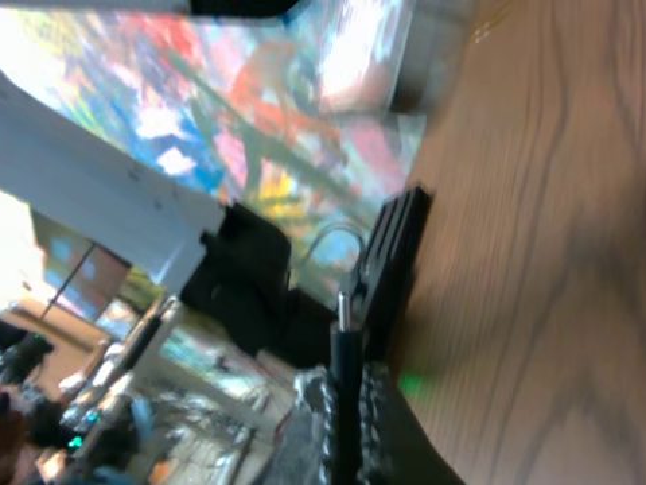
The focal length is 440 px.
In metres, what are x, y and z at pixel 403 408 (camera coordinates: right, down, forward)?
(0.014, 0.029, 0.075)

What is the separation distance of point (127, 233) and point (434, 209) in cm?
29.7

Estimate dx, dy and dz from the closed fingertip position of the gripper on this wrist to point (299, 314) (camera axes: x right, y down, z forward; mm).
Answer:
(-21, 21, 243)

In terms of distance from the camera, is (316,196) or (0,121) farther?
(316,196)

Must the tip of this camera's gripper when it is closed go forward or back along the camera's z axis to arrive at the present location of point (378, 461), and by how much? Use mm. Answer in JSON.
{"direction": "back", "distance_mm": 32}

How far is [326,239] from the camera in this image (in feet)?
4.241

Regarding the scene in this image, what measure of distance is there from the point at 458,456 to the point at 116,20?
1.080 metres

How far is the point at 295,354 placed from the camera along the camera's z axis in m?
0.333

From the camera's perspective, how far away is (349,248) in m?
1.281

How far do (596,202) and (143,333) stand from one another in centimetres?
136.6

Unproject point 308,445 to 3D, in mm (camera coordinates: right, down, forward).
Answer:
(-2, 30, 66)

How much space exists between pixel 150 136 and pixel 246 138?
1.086ft

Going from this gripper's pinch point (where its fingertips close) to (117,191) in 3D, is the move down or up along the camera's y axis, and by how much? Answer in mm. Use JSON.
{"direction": "up", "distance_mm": 67}

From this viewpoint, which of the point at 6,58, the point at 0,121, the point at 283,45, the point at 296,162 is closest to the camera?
the point at 0,121

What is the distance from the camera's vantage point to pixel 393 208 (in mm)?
484

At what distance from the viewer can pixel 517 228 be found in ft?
1.063

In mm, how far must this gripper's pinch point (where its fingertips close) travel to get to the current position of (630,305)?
196

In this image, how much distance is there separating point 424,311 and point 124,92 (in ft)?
3.515

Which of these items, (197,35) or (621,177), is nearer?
(621,177)

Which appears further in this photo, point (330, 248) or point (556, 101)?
point (330, 248)

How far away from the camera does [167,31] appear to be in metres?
0.930

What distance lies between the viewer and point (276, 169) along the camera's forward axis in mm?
1143

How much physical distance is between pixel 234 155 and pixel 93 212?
2.994 ft

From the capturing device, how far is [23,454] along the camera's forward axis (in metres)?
0.980

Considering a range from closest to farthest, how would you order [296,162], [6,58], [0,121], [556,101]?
[0,121]
[556,101]
[296,162]
[6,58]

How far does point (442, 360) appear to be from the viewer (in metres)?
0.309

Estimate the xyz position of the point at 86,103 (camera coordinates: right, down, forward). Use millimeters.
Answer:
(-657, -389, 1227)
